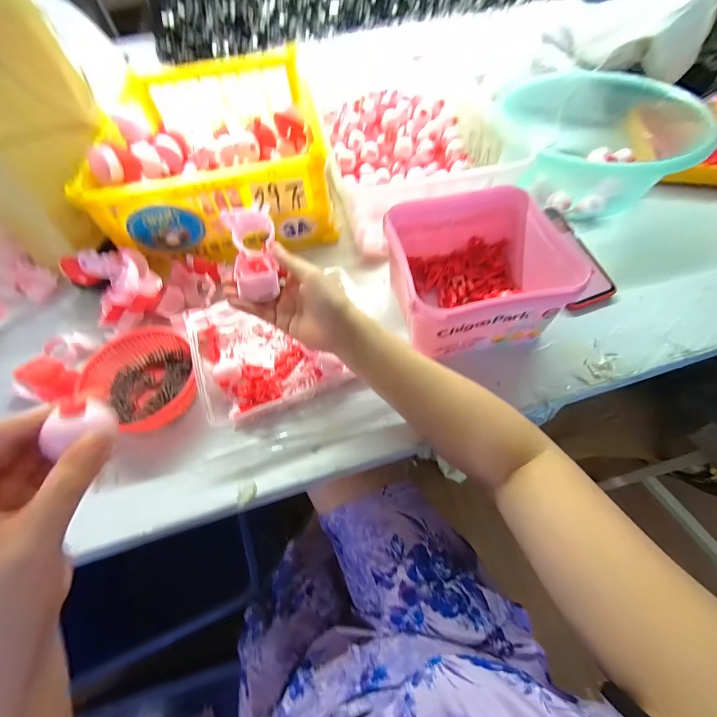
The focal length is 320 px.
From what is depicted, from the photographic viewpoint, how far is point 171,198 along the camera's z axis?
0.447 metres

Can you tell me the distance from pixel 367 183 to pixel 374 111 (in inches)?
5.70

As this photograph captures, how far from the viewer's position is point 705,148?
0.447 metres

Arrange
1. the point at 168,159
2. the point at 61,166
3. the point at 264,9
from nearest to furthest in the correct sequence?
the point at 61,166 → the point at 168,159 → the point at 264,9

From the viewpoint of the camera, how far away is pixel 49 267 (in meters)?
0.540

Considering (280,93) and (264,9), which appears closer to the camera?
(280,93)

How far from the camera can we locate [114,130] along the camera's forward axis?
53.4cm

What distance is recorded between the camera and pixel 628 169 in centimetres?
51.8

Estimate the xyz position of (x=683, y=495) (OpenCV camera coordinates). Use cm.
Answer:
(84.7, 35.7, 84.3)

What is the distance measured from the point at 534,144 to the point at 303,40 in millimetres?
1016

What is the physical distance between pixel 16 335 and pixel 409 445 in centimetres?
63.9

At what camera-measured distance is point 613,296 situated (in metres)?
0.456

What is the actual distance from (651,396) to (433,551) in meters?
0.666

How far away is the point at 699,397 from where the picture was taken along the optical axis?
641 mm

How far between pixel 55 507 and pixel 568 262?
1.599ft

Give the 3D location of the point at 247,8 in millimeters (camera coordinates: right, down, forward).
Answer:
(-350, -1101, 1016)

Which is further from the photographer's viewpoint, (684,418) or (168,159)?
(684,418)

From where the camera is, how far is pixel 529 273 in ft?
1.431

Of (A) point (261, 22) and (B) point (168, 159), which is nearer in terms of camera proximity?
(B) point (168, 159)

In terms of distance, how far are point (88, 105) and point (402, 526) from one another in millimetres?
758

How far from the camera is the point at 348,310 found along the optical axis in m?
0.312

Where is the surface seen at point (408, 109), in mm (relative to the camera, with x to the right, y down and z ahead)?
(96, -478, 621)

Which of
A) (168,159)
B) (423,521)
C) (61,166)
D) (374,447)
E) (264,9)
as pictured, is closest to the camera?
(374,447)
